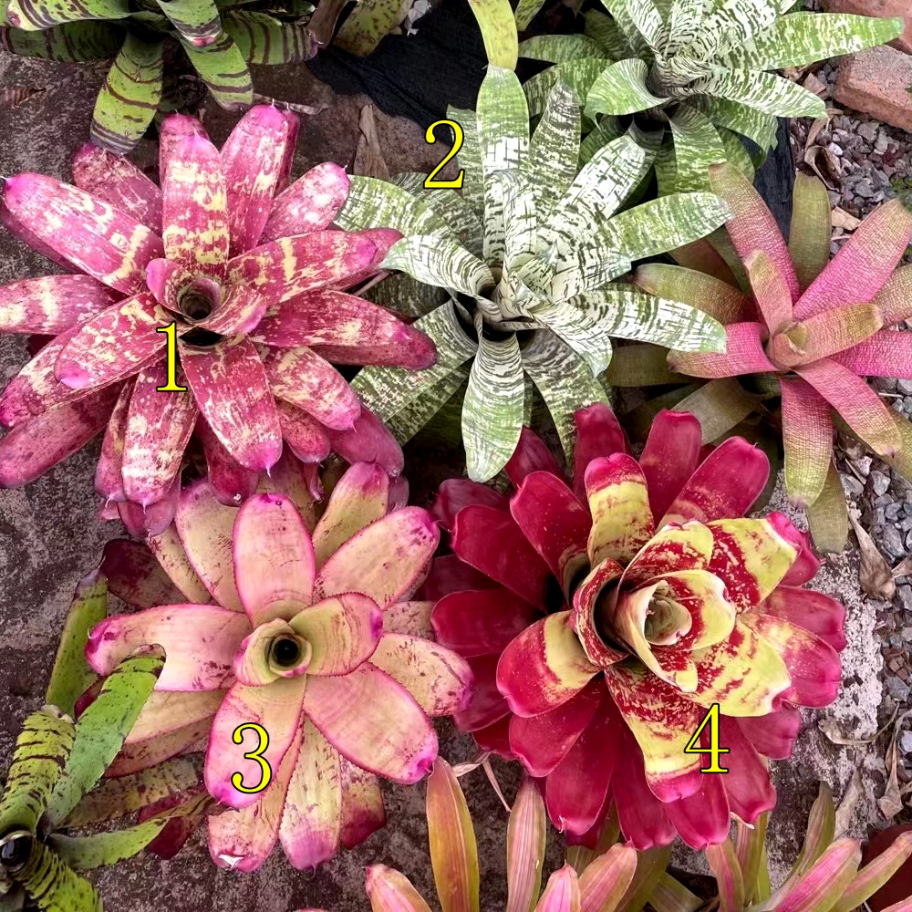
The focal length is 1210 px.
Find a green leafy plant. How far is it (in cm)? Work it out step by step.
Pixel: (523, 271)
Edges: (406, 439), (625, 136)
Size in pixels = √((625 − 406)² + (439 − 136)²) = 374 px
Physical size ≈ 36.8 cm
Depth = focal length × physical size / size in pixels = 1210 × 36.8 / 374 = 119.1 cm
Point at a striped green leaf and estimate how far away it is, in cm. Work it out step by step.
Pixel: (500, 145)
Edges: (492, 264), (503, 70)
Size in pixels = √((503 − 492)² + (264 − 70)²) = 194 px
Physical size ≈ 18.8 cm
Depth = focal length × physical size / size in pixels = 1210 × 18.8 / 194 = 117.3 cm
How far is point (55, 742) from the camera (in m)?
0.916
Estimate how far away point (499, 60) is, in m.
1.201
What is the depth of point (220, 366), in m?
1.019
